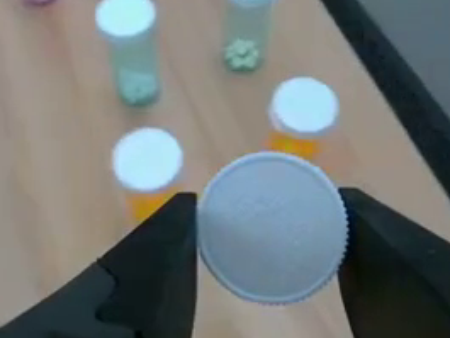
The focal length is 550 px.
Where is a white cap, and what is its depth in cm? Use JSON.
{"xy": [148, 158], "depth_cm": 21.0}
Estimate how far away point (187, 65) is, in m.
0.31
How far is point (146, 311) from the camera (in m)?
0.07
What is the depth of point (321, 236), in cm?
9.4
